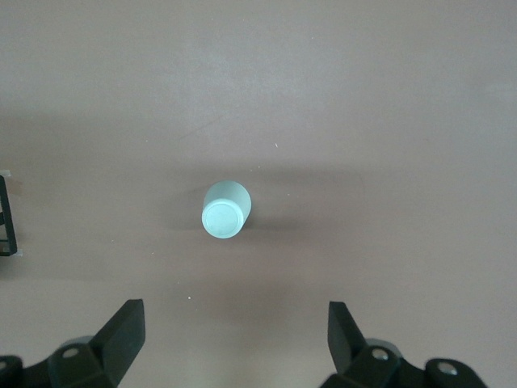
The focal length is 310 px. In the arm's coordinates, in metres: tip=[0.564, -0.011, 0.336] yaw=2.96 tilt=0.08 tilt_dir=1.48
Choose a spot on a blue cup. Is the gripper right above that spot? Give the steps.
Blue cup: at (227, 206)
Spot straight below the gripper: (249, 190)
Error right in the image ≈ -0.029 m
Error up in the image ≈ -0.005 m
Image right, in the arm's axes = (cos(yaw), sin(yaw)) = (cos(2.96), sin(2.96)) = (-0.984, 0.181)
Image up, in the arm's axes = (-sin(yaw), cos(yaw)) = (-0.181, -0.984)
Move = error right * image right + error up * image up = -0.029 * (-0.984, 0.181) + (-0.005) * (-0.181, -0.984) = (0.029, 0.000) m
Target = tip + move = (0.564, -0.011) + (0.029, 0.000) = (0.593, -0.011) m
Length of the move = sqrt(0.029^2 + 0.000^2) = 0.029 m
Lined up (within 0.02 m)? 0.029 >= 0.02, so no
